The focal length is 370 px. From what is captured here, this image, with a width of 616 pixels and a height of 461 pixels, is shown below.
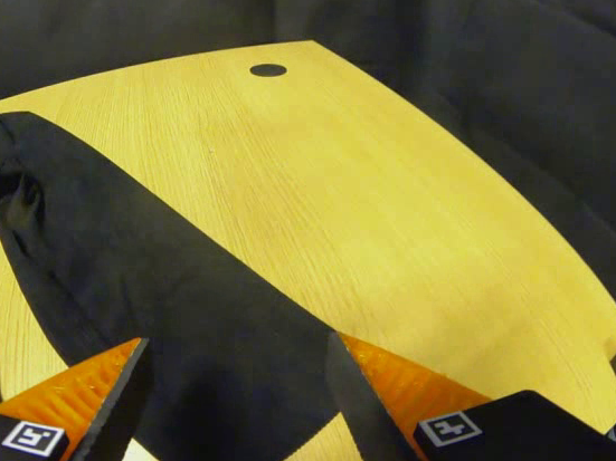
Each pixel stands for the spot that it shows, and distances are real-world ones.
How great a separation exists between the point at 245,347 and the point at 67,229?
17.8 centimetres

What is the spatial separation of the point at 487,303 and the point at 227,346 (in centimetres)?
17.9

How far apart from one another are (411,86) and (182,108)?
0.613 meters

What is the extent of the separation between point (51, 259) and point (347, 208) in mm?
234

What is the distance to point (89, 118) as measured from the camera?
1.254ft

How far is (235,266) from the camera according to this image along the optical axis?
0.788ft

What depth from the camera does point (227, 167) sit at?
1.044ft

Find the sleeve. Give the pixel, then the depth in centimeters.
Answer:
(179, 308), 21.2 centimeters

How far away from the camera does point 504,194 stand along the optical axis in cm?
32.2

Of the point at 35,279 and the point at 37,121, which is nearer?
the point at 35,279

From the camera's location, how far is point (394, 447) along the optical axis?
0.260ft

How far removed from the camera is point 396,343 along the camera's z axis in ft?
0.695

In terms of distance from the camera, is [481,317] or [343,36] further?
[343,36]

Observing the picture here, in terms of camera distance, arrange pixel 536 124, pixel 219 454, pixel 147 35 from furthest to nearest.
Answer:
1. pixel 536 124
2. pixel 147 35
3. pixel 219 454

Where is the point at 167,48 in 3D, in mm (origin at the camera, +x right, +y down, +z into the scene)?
(-240, -382, 562)

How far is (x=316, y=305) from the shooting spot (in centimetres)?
22.7

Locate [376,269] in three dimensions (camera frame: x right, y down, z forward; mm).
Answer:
(48, 30, 251)

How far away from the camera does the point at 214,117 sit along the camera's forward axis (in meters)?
0.386
